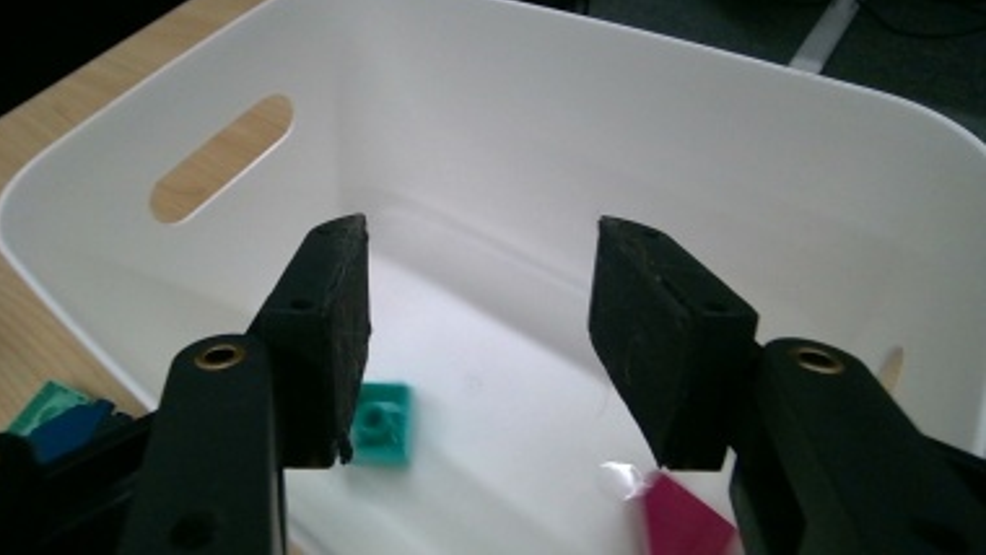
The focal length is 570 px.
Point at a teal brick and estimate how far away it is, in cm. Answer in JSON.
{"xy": [385, 424], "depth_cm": 25.7}
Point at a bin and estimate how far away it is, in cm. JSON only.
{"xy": [535, 22], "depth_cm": 21.3}
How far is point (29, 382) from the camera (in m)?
0.315
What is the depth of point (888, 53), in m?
1.384
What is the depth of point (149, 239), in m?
0.239
